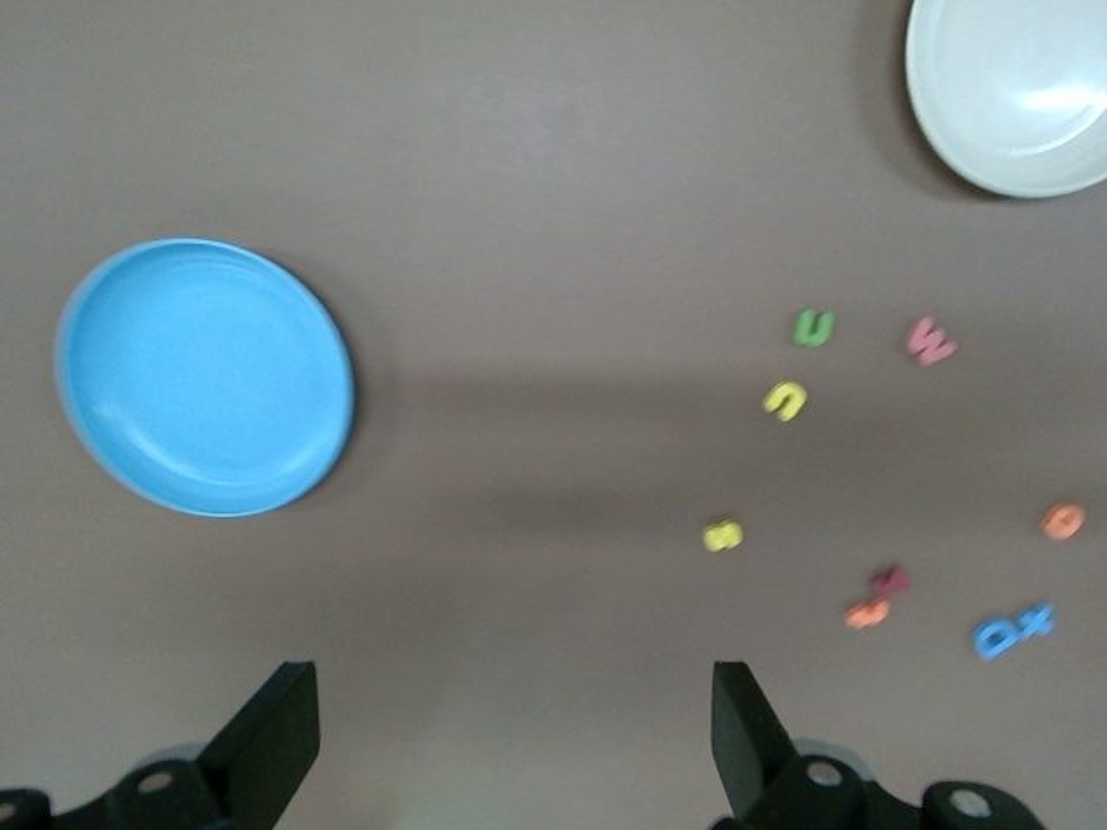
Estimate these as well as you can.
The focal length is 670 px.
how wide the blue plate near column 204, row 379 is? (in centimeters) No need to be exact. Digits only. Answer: 20
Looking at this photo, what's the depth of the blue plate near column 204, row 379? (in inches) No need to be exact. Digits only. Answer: 19
